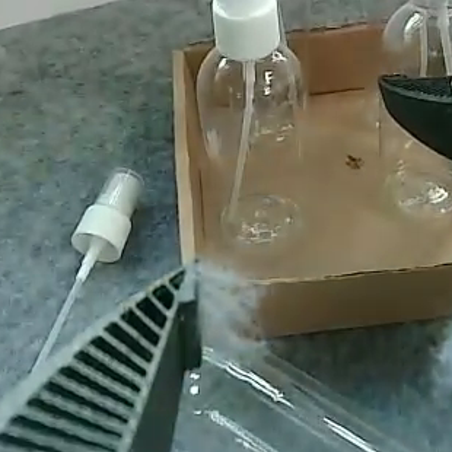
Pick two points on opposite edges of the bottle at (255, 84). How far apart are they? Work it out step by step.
Physical span ≈ 3.9 cm
Edge pixels: (197, 84), (304, 84)
Apparent span = 304 − 197 = 107 px
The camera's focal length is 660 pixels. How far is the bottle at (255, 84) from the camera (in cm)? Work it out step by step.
Distance = focal length × physical span / apparent span = 660 × 3.9 / 107 = 24.1 cm
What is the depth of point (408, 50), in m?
0.247
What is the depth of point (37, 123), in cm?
36.7
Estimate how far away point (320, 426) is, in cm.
23.6
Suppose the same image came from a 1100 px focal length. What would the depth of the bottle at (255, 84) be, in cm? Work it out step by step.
Distance = focal length × physical span / apparent span = 1100 × 3.9 / 107 = 40.1 cm
